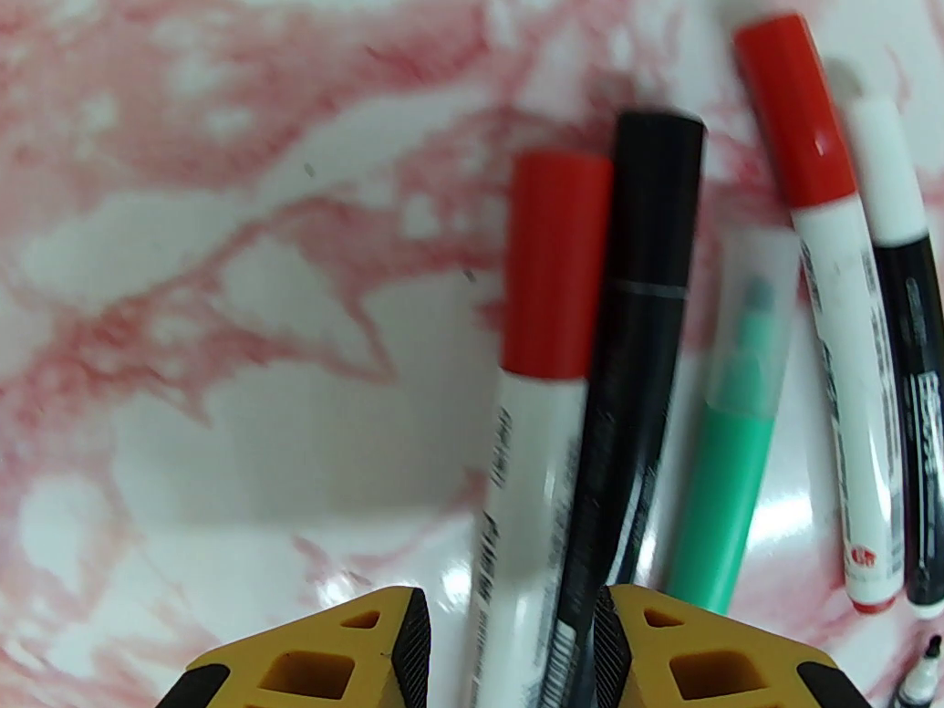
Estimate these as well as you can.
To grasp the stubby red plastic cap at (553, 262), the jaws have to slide right.
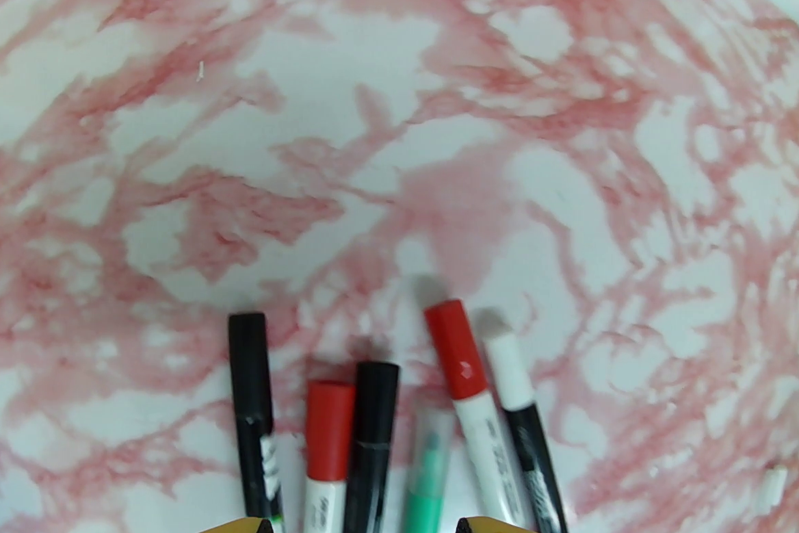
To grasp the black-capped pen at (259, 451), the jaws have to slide left.
